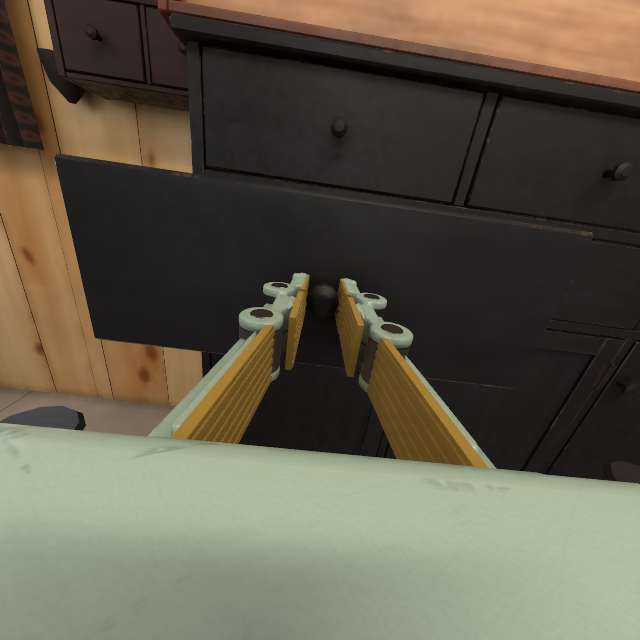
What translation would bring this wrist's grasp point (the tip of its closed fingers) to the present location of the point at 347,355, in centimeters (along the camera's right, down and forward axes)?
(1.3, 3.2, -5.4)

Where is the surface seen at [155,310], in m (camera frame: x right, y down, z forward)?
(-0.149, -0.009, 0.239)

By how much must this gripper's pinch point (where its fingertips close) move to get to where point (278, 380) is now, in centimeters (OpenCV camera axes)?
(-9.8, 15.2, 41.0)

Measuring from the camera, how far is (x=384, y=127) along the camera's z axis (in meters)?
0.412

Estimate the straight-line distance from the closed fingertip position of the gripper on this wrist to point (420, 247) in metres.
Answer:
0.094

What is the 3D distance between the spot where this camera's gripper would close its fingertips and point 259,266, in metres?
0.066

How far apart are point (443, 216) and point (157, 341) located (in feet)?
0.901

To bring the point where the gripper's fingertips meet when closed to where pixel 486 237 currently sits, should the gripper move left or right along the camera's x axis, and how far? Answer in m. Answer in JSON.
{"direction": "right", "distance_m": 0.131}

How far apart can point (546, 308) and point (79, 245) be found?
0.403 metres

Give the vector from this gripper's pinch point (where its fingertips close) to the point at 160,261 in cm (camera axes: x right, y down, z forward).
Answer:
(-13.6, -3.7, 2.1)

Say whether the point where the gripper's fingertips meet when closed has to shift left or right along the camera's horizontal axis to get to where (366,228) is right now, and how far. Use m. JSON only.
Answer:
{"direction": "right", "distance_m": 0.035}

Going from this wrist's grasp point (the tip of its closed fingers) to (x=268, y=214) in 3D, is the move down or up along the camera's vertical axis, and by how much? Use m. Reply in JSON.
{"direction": "up", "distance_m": 0.071}

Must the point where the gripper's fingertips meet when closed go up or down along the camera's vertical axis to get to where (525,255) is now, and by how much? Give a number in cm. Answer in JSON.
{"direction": "up", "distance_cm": 4.1}

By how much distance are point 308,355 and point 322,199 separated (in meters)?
0.138

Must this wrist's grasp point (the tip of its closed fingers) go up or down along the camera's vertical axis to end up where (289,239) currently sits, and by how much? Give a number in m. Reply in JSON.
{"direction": "up", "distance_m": 0.053}

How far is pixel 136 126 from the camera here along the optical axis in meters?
0.833

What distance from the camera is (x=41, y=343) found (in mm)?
1147

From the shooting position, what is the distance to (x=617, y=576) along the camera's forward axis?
0.024 meters

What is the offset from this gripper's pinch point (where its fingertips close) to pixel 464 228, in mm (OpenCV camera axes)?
(112, -61, 9)

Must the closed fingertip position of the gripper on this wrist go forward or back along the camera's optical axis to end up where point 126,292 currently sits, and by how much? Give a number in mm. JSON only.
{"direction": "forward", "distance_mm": 32}
